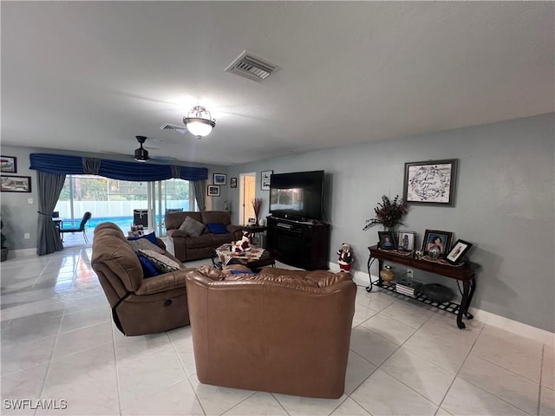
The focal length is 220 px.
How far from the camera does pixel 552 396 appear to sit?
5.41 ft

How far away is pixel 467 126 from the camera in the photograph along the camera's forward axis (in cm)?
270

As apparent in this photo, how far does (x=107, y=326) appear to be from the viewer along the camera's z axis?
2375mm

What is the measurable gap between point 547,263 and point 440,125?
1786 millimetres

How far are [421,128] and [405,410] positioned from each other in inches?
115

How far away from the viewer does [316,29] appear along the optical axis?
1.21m

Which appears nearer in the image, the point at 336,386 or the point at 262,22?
the point at 262,22

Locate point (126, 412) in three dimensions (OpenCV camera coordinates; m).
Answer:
(-0.97, 1.31, 1.43)

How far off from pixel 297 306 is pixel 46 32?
84.1 inches

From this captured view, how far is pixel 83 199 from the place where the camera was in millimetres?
8281

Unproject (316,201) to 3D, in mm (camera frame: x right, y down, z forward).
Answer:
(727, -120, 4133)

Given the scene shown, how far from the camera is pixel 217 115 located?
2596mm

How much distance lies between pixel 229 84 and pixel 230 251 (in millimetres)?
2305

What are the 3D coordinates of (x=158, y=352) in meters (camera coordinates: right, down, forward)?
(-1.07, 1.29, 2.00)

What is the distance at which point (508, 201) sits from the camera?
2.45 meters

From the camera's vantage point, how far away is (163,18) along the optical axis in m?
1.15

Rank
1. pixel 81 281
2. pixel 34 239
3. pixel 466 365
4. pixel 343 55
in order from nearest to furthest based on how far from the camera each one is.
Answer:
pixel 343 55
pixel 466 365
pixel 81 281
pixel 34 239

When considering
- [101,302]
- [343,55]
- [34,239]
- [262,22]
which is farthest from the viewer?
[34,239]

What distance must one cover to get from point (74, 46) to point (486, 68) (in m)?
2.67

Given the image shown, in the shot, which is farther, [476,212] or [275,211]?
[275,211]

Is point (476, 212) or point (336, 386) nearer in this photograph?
point (336, 386)

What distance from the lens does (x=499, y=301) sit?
2518 millimetres

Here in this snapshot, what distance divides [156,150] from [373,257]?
4.78 m
